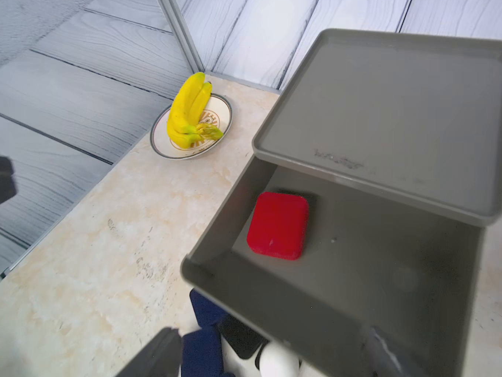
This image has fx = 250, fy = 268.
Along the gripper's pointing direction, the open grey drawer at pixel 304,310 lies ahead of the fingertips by 8.6 centimeters.
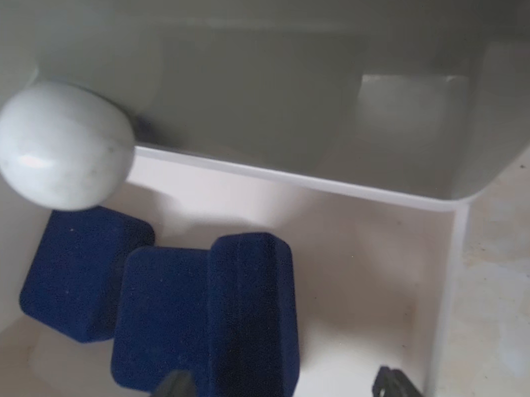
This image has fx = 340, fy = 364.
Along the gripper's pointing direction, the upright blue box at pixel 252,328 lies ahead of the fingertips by 2.7 centimeters.
